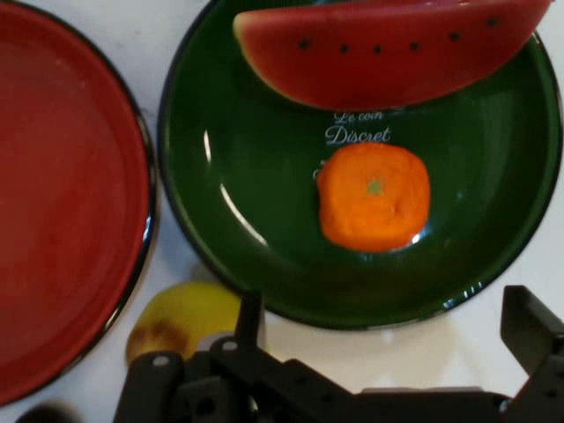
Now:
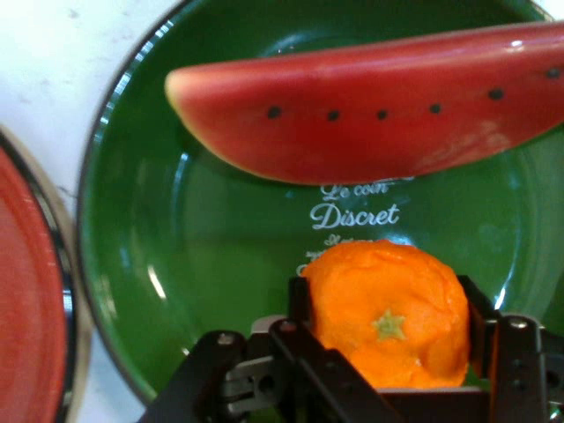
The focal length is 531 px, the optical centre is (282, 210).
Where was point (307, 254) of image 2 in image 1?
[321, 162]
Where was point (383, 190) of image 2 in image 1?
[380, 117]
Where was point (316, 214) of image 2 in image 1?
[329, 133]
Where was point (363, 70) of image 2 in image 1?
[364, 14]
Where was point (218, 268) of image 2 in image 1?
[257, 170]
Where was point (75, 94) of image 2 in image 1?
[157, 42]
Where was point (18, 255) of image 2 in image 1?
[113, 156]
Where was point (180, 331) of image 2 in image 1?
[228, 212]
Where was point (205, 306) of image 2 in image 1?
[247, 196]
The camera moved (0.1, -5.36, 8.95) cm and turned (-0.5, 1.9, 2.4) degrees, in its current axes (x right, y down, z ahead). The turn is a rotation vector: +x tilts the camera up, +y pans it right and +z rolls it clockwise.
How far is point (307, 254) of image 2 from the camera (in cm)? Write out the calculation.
Match in image 1: (321, 162)
Lens distortion: small
With the camera's turn undone = (321, 162) rotated by (0.5, -1.9, -2.4) degrees = (301, 156)
Parallax in y = 156 - 254 = -98 px
Pixels from centre = 156 - 210 = -54 px
Depth = (focal length × move down - pixels from centre × move ahead) / parallax = (531 × (-5.36) - (-54) × 8.95) / (-98) = (-2846.16 - (-483.3)) / (-98) = -2362.86 / (-98) = 24.1 cm
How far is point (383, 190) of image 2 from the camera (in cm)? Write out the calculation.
Match in image 1: (380, 117)
Lens distortion: small
With the camera's turn undone = (380, 117) rotated by (0.5, -1.9, -2.4) degrees = (358, 109)
Parallax in y = 109 - 190 = -81 px
Pixels from centre = 109 - 210 = -101 px
Depth = (focal length × move down - pixels from centre × move ahead) / parallax = (531 × (-5.36) - (-101) × 8.95) / (-81) = (-2846.16 - (-903.95)) / (-81) = -1942.21 / (-81) = 24.0 cm
